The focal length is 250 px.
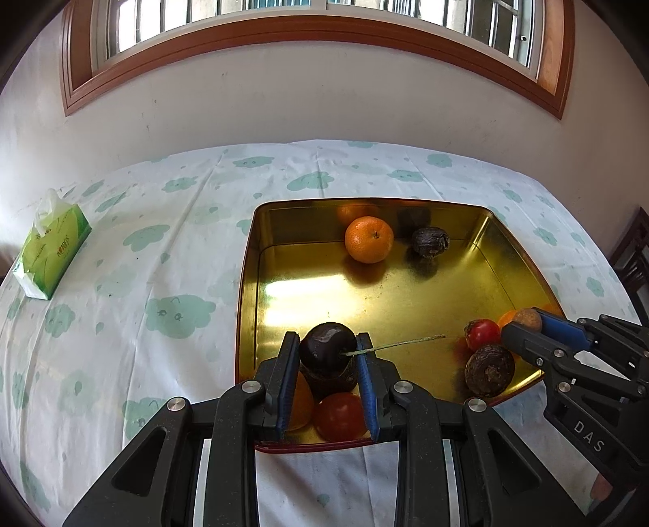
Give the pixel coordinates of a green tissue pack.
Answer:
(50, 251)

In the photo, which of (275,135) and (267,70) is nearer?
(267,70)

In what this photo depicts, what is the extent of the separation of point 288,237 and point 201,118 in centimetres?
48.9

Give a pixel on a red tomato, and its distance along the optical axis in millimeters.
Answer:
(340, 417), 111 millimeters

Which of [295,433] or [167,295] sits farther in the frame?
[167,295]

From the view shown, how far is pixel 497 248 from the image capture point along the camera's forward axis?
0.700 ft

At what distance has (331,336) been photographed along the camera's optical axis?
109 mm

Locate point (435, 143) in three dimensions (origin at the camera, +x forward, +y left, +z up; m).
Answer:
(0.542, -0.283, 0.341)

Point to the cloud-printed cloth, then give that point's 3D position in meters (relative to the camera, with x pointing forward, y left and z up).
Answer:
(170,316), at (0.173, 0.127, -0.034)

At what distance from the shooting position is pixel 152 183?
1.076 ft

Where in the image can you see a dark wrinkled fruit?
(489, 369)

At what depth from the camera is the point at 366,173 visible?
34.8 cm

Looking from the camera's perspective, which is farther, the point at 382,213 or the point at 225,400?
the point at 382,213

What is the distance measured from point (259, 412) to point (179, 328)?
136 mm

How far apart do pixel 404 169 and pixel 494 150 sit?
44.0 centimetres

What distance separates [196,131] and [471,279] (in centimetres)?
63.7

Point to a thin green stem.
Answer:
[394,344]

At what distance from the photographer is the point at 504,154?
1.786ft

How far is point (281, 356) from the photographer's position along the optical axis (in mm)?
95

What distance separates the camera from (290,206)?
0.199 m

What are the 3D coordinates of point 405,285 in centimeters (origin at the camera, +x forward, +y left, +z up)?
(20.8, -6.8, -1.0)

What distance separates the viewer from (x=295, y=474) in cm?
10.9

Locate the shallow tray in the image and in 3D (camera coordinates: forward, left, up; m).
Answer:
[259,307], at (0.185, 0.051, -0.026)
